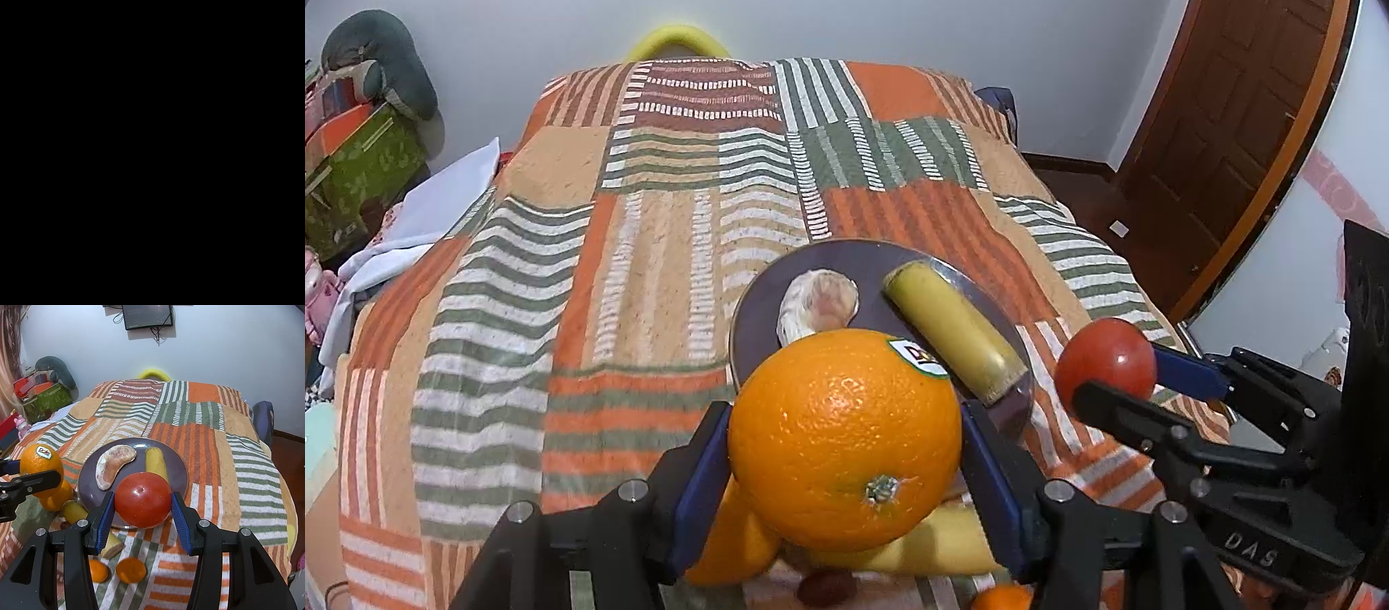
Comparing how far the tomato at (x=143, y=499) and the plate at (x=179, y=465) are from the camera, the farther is the plate.
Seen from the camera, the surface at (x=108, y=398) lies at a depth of 49.5 cm.
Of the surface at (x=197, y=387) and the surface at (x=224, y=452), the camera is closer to the surface at (x=224, y=452).
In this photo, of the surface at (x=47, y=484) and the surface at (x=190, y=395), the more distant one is the surface at (x=190, y=395).
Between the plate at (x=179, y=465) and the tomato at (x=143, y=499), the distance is 17.3 cm.
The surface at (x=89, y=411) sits 45.8 cm from the camera.
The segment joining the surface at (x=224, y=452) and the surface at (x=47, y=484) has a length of 31.7 cm.
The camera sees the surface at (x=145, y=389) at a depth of 53.2 cm.
